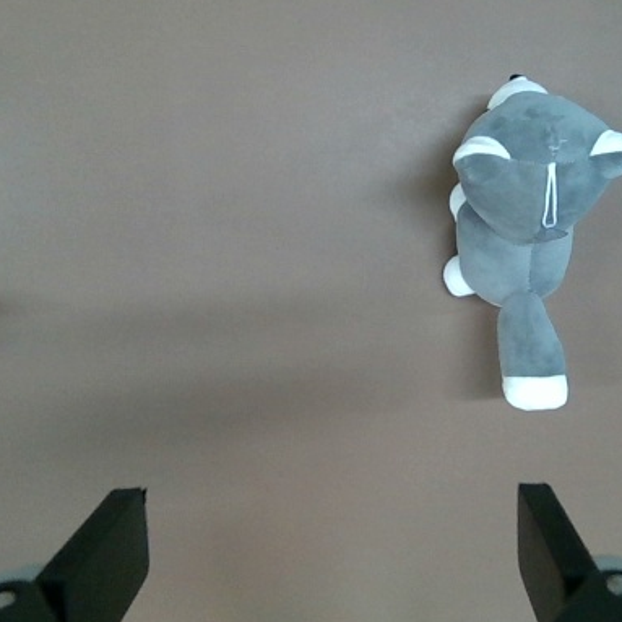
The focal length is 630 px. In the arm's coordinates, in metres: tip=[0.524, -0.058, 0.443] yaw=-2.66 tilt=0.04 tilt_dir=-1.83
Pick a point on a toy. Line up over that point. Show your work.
Toy: at (538, 158)
Where the gripper would land: (347, 287)
Error right in the picture ≈ 0.140 m
Error up in the picture ≈ 0.110 m
Picture right, in the arm's axes = (cos(yaw), sin(yaw)) = (cos(-2.66), sin(-2.66)) = (-0.886, -0.463)
Picture up, in the arm's axes = (-sin(yaw), cos(yaw)) = (0.463, -0.886)
Move = error right × picture right + error up × picture up = 0.140 × (-0.886, -0.463) + 0.110 × (0.463, -0.886) = (-0.073, -0.162) m
Target = tip + move = (0.524, -0.058) + (-0.073, -0.162) = (0.451, -0.220) m
Length of the move = √((-0.073)² + (-0.162)²) = 0.178 m
Lined up before moving (within 0.02 m)? 0.178 ≥ 0.02, so no
